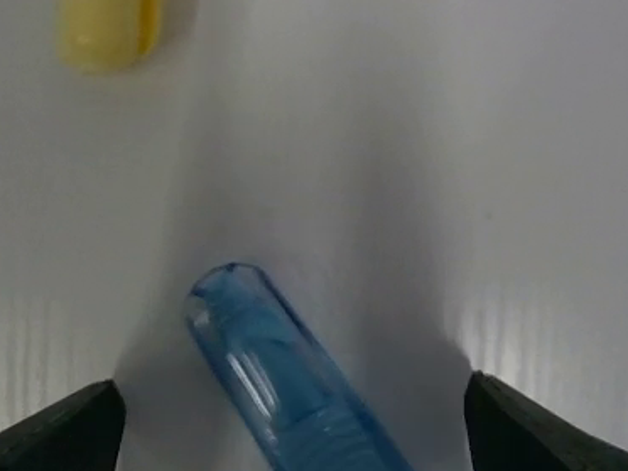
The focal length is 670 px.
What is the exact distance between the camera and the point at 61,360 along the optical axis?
14.6 centimetres

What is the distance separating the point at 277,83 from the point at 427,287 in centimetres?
5.5

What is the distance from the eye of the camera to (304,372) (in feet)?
0.451

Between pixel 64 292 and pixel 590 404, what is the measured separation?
0.122 m

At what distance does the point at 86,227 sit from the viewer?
0.146 m

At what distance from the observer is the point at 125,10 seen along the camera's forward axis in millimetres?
134

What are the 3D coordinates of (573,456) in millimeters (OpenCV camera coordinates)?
(37, 31, 92)

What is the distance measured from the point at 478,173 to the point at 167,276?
0.072 metres

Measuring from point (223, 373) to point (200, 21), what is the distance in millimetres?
75

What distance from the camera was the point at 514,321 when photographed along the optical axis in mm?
151

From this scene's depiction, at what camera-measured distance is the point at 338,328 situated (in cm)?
14.9

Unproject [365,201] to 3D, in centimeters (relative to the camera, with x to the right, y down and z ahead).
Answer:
(1.1, -0.7, 14.8)

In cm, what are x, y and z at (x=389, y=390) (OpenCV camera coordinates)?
(1.7, 3.6, 15.0)

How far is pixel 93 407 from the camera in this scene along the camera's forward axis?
0.125m

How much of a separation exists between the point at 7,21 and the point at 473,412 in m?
0.128

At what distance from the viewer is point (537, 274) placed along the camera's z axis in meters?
0.151

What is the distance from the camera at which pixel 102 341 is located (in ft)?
0.481

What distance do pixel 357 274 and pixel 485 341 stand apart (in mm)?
33
